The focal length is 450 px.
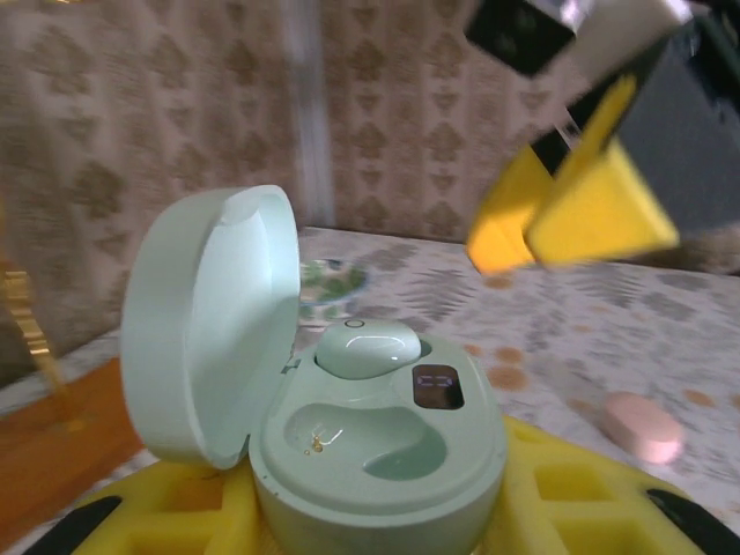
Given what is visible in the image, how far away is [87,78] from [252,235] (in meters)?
0.544

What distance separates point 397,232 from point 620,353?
1.630 feet

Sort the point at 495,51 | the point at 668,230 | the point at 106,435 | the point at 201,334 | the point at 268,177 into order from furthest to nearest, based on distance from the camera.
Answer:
the point at 268,177, the point at 106,435, the point at 495,51, the point at 668,230, the point at 201,334

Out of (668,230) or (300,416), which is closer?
(300,416)

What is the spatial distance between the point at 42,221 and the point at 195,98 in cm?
26.8

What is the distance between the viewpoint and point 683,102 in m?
0.129

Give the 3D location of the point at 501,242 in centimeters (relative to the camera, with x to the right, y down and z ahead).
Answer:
(5.8, -1.6, 20.4)

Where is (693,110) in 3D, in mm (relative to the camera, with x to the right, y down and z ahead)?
(93, -49, 130)

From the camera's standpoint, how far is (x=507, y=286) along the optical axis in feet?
2.013

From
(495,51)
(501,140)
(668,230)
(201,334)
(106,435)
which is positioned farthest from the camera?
(501,140)

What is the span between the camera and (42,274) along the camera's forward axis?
475 millimetres

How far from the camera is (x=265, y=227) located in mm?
90

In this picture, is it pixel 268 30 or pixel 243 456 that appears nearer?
pixel 243 456

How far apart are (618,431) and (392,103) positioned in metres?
0.629

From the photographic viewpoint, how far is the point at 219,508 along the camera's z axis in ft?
0.215

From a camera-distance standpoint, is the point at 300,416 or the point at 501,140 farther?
the point at 501,140

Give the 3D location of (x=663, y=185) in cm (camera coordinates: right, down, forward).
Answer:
(8.3, -2.7, 12.8)

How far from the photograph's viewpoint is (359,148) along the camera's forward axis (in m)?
0.843

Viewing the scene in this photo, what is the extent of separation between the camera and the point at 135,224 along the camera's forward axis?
0.569 metres

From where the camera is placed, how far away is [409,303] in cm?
57.7

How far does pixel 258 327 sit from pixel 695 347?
52.1 cm

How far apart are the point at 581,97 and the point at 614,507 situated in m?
0.184

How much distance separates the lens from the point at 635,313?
53.0cm
